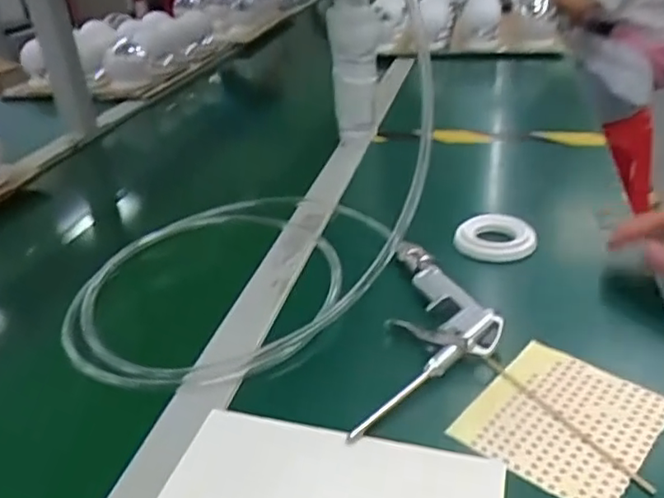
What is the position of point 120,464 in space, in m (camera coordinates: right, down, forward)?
(-0.257, 0.262, 0.748)

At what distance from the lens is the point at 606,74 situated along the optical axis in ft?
5.745

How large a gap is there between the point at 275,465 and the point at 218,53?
1268 mm

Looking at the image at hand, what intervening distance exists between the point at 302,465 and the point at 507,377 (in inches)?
5.95

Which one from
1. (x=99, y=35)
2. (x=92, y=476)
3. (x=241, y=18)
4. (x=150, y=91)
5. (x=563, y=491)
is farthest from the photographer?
(x=241, y=18)

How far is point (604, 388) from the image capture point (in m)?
0.407

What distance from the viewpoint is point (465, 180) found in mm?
793

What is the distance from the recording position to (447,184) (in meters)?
0.794

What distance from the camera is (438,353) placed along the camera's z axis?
16.98 inches

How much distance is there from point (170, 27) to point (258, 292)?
103.5 cm

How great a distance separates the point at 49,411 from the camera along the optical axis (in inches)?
28.44

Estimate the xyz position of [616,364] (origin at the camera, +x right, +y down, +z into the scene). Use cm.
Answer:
(39.5, 16.1, 85.5)

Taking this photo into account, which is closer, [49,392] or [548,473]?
[548,473]

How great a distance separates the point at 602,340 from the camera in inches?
33.55

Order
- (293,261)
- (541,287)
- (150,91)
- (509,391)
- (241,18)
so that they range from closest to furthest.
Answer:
(509,391) → (293,261) → (541,287) → (150,91) → (241,18)

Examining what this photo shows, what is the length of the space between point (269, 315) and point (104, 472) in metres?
0.368

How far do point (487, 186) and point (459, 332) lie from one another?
1.296ft

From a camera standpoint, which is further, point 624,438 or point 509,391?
point 509,391

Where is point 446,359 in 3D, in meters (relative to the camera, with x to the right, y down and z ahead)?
(0.078, 0.075, 0.423)

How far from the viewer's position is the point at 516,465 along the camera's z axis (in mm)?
358

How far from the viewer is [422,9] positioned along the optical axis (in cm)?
150.4

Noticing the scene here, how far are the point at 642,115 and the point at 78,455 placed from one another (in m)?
1.791

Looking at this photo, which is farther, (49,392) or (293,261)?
(49,392)
